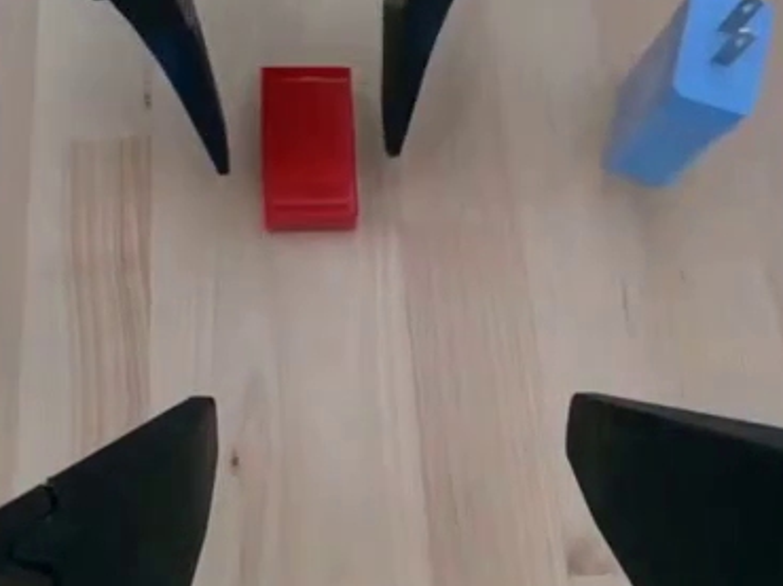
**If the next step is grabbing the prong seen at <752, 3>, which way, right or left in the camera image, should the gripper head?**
right

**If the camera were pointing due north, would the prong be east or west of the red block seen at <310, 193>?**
east

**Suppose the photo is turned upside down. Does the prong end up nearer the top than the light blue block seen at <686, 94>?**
no

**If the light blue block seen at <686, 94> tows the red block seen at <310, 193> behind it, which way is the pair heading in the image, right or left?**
right

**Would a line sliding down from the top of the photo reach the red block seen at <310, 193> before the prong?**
no

